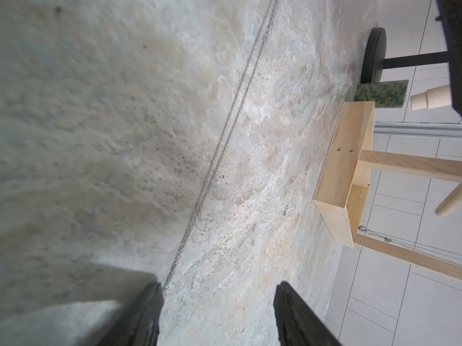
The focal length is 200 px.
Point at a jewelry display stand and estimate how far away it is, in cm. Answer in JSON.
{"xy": [342, 172], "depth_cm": 26.9}
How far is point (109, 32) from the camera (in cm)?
6.5
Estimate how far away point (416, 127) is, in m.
0.638
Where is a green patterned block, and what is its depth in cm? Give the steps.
Position in the image: (382, 94)
Edge pixels: (381, 82), (381, 107)
Size in the image = 107 − 82 = 25 px
Actual size ≈ 3.9 cm
Distance from the camera = focal length × actual size / size in the image = 200 × 3.9 / 25 = 31.2 cm
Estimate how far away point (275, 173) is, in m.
0.173
